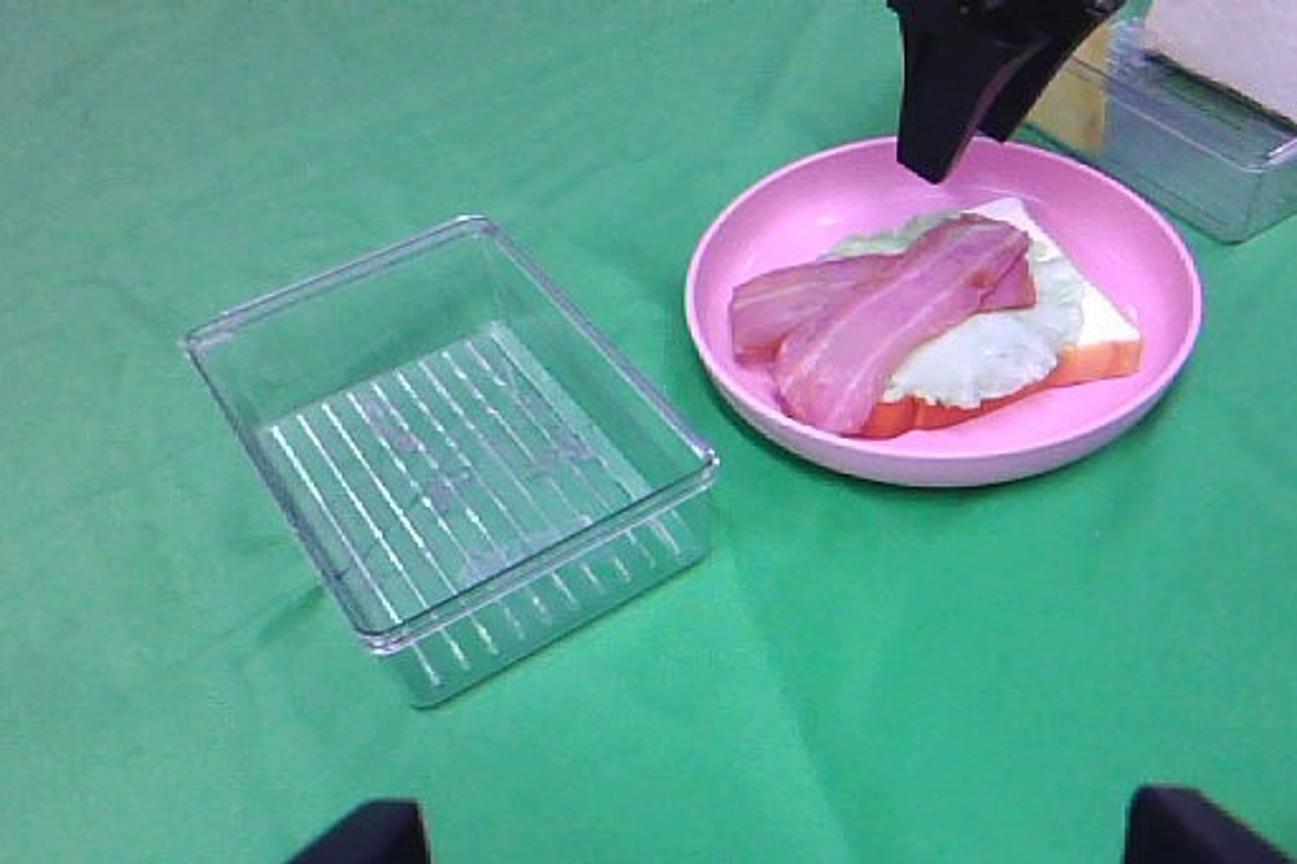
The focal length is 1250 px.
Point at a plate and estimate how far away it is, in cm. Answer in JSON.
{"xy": [839, 191], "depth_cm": 58.1}
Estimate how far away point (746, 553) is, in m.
0.467
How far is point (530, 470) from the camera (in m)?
0.499
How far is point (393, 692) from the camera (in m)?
0.434
